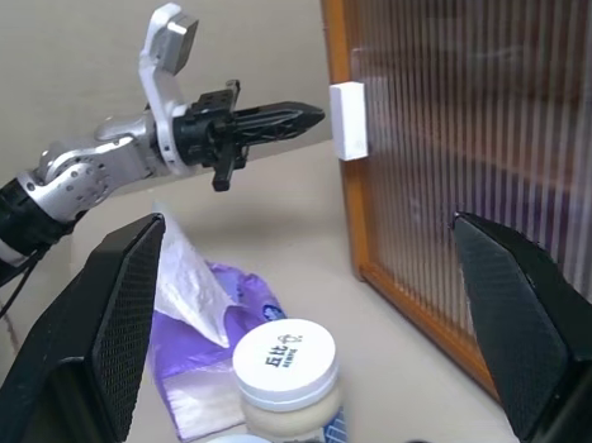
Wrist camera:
Is the surface at (368, 41) further back in the scene than the surface at (539, 172)?
[A] No [B] Yes
Answer: B
the depth at the surface at (256, 119)?
[A] 67.8cm [B] 36.5cm [C] 19.6cm
Answer: B
Looking from the camera, how much further away is the surface at (330, 43) than the surface at (587, 258)?
[A] 13.5cm [B] 27.4cm
Answer: A
depth of the surface at (102, 171)
[A] 21.5cm [B] 65.8cm [C] 37.6cm
Answer: C
Give the depth of the surface at (122, 382) relative to the camera.
[A] 11.8cm [B] 7.9cm
Answer: B
If I drew a straight line from the surface at (102, 171) to the surface at (539, 172), how long would it be?
[A] 29.8cm [B] 46.0cm
Answer: A
